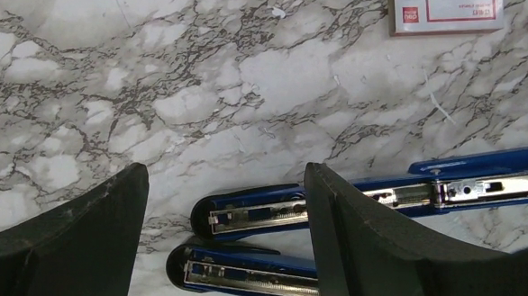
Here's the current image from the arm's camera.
### How deep is the box at pixel x=446, y=1 relative to the fingertips, in the gripper's pointing direction? (in cm) No need to be exact.
13

### How far does the box at pixel x=446, y=1 sit to either side of the jaws? (in cm) No need to be exact.
right by 13

### does the metal channel at pixel x=204, y=274 fall within 5.1 cm of gripper tips
No.

